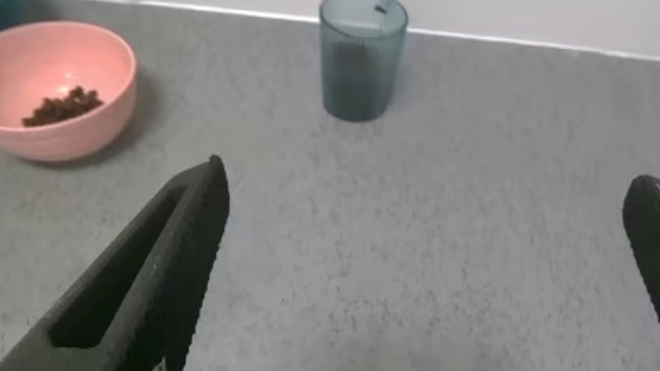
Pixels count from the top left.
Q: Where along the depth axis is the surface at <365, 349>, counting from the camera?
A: 0.412 m
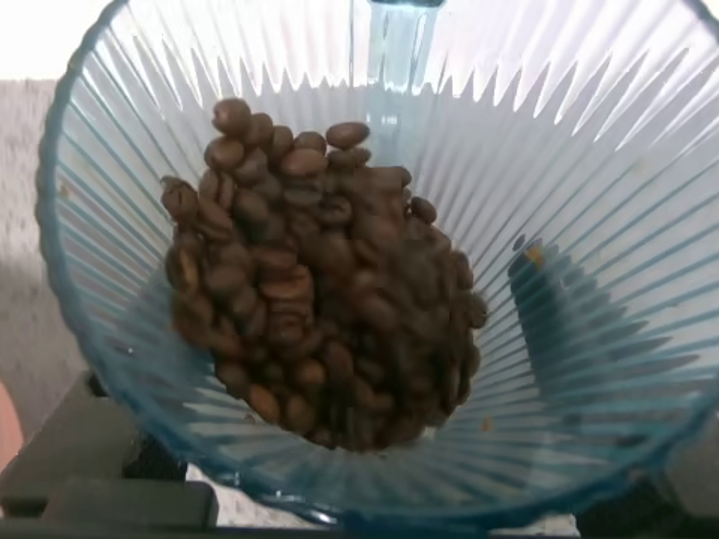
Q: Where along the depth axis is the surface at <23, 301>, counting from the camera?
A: 0.217 m
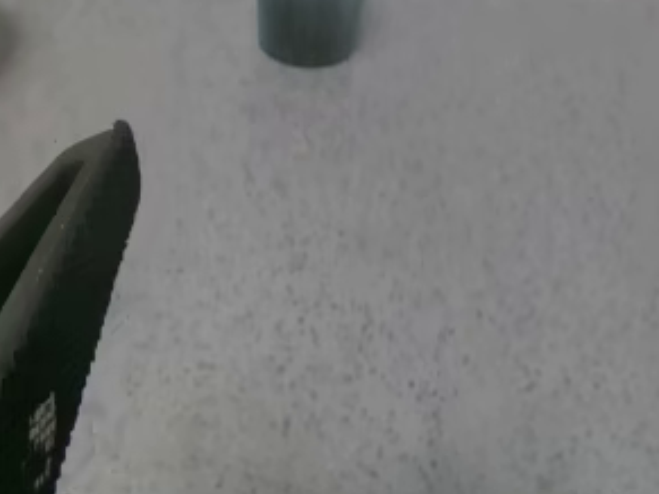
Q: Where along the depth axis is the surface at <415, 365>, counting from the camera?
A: 0.349 m
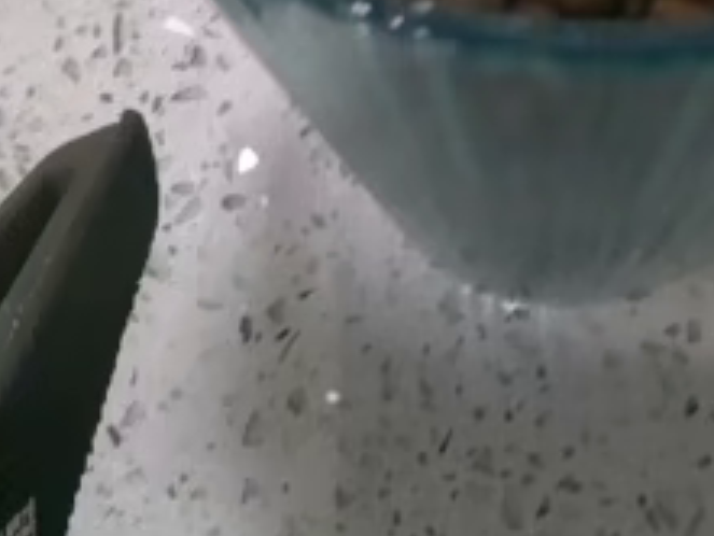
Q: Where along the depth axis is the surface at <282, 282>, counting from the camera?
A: 0.166 m
